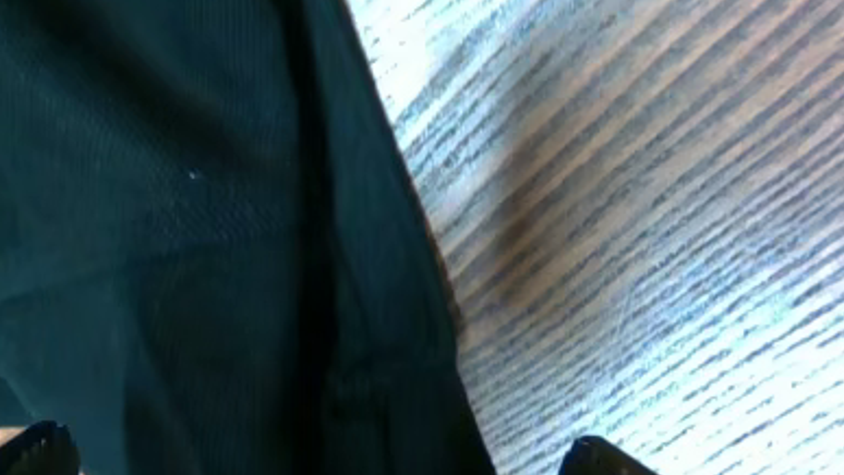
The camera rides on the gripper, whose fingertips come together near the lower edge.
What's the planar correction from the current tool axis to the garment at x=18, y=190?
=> The gripper is lined up with the garment at x=18, y=190 once it moves 50 millimetres to the left and 24 millimetres up.
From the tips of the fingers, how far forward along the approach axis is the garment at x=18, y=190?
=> The approach-axis offset between the TCP and the garment at x=18, y=190 is 37 millimetres.
